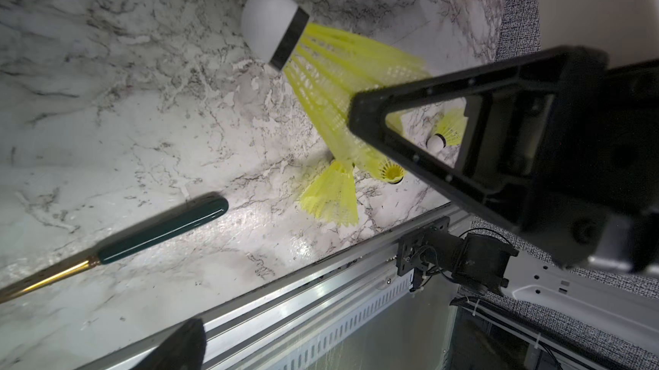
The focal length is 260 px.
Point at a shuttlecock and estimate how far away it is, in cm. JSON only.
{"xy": [328, 199], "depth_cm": 23.2}
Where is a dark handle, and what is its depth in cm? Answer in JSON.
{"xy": [213, 207], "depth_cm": 19.6}
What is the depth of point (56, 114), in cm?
13.7
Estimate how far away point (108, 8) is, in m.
0.14
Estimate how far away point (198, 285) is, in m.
0.21
